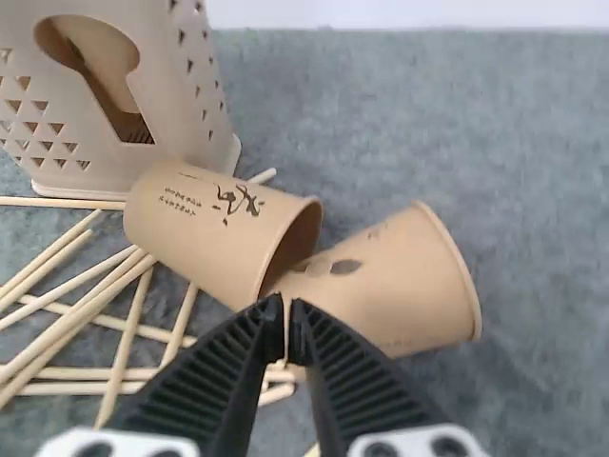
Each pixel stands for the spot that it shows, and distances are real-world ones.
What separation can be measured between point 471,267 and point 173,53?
198 mm

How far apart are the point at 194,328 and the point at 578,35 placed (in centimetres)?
39.3

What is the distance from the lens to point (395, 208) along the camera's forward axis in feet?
0.905

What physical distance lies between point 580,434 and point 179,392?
7.95 inches

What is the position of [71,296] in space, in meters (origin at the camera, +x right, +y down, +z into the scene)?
(-0.141, 0.039, 0.252)

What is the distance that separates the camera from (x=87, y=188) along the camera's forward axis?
0.961ft

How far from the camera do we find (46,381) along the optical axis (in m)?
0.228

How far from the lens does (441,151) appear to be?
30.0cm

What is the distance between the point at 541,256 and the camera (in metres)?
0.252

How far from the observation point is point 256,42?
38.3cm

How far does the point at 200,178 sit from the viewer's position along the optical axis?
0.712 feet

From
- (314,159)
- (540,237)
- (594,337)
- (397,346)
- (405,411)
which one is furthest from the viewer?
(314,159)

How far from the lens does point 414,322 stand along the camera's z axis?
0.625ft

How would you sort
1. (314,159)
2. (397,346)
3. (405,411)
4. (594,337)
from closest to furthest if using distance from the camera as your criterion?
(405,411)
(397,346)
(594,337)
(314,159)

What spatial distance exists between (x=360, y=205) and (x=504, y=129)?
4.88 inches

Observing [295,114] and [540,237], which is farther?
[295,114]

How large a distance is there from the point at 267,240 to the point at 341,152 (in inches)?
5.29

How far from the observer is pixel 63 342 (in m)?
0.239

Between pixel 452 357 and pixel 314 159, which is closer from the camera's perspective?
pixel 452 357

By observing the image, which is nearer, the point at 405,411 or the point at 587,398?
the point at 405,411

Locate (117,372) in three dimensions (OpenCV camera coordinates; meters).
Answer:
(-0.104, 0.076, 0.228)

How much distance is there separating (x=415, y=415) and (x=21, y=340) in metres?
0.242

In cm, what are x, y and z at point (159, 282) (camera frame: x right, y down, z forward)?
(-9.1, 3.2, 25.5)
